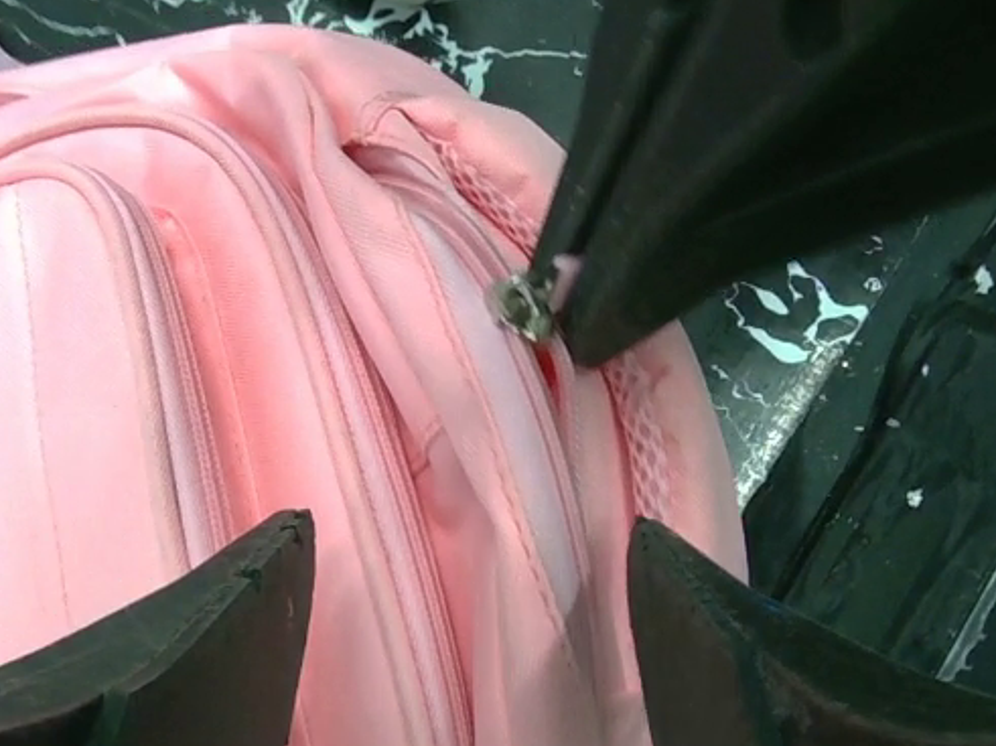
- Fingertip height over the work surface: 187 mm.
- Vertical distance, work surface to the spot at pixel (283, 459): 169 mm.
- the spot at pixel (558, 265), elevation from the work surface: 203 mm.
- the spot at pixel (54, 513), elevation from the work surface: 161 mm.
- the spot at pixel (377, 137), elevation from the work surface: 174 mm.
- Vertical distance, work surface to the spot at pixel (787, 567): 0 mm.
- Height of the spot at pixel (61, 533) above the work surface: 162 mm.
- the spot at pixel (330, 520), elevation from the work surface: 175 mm.
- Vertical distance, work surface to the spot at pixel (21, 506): 157 mm.
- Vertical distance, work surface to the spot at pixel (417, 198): 180 mm.
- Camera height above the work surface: 338 mm.
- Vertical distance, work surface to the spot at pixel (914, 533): 0 mm.
